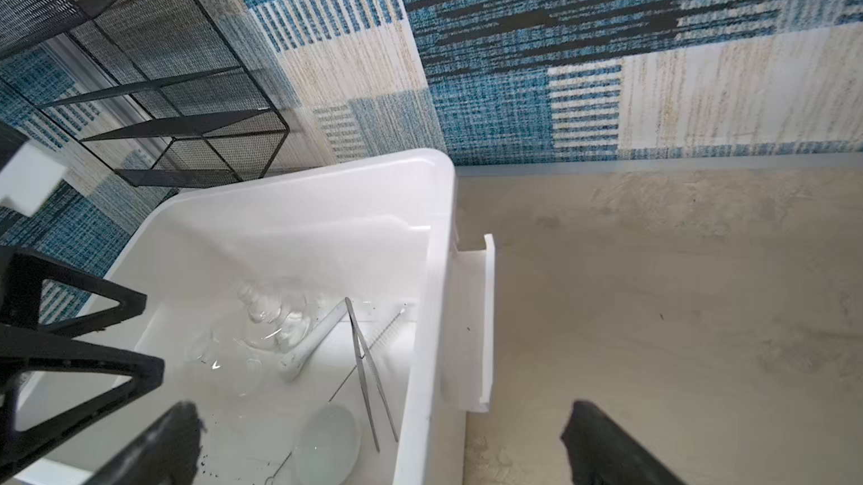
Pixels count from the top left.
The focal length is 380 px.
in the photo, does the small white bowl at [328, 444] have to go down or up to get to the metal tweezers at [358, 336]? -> up
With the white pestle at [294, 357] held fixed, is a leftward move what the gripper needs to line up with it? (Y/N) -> Y
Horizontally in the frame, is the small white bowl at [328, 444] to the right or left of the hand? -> left
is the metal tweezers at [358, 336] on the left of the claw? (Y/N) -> Y
